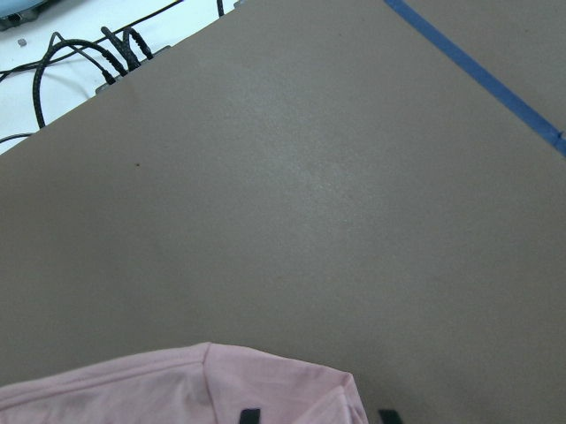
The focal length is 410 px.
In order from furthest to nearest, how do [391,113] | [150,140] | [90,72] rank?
1. [90,72]
2. [150,140]
3. [391,113]

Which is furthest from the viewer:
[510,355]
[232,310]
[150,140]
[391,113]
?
[150,140]

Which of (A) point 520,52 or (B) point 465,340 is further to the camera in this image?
(A) point 520,52

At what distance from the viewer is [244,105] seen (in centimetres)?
28.4

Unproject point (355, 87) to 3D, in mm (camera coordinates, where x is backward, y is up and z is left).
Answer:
(-274, 82, -47)

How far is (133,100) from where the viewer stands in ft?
0.997

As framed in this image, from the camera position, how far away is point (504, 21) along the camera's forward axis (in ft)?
0.897

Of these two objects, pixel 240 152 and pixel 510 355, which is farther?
pixel 240 152

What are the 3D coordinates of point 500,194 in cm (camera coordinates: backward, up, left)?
(-22.7, 0.9, -12.0)

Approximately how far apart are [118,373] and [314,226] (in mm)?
136

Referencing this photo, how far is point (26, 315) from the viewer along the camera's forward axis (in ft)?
0.814

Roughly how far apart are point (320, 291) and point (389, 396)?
6.1cm

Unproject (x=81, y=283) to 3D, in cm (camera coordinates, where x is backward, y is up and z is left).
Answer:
(-25.1, -4.4, 12.4)

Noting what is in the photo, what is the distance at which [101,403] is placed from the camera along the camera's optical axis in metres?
0.218

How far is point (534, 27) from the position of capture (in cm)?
26.7

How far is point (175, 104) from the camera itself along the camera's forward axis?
295mm

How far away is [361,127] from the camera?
0.853 ft

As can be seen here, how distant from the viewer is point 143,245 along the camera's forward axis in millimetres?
254

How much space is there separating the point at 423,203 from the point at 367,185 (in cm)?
3.3

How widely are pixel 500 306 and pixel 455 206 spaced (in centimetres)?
5.7

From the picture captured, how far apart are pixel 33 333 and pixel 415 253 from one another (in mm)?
227

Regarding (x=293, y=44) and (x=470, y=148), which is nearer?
(x=470, y=148)

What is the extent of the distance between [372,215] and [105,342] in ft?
0.553
